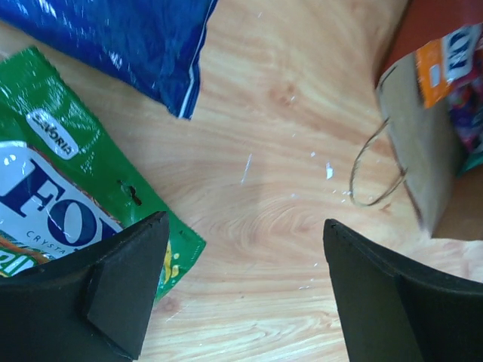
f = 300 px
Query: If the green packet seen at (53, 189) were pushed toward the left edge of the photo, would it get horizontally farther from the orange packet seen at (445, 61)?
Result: Yes
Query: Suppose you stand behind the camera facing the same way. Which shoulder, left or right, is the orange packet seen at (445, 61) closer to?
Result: Right
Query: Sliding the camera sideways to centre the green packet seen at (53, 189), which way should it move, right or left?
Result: Left
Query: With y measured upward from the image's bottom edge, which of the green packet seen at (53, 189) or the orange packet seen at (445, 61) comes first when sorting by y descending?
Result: The orange packet
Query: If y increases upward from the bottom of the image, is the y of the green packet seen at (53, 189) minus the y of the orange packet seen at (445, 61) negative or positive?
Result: Negative
